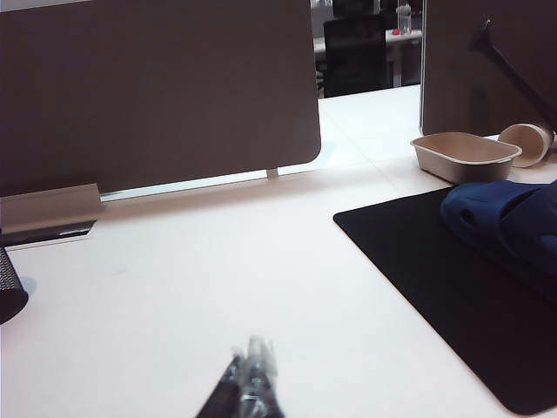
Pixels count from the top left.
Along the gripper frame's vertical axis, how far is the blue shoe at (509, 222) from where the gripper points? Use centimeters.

down by 14.6 centimeters

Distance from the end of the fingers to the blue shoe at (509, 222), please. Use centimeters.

39.8 centimeters

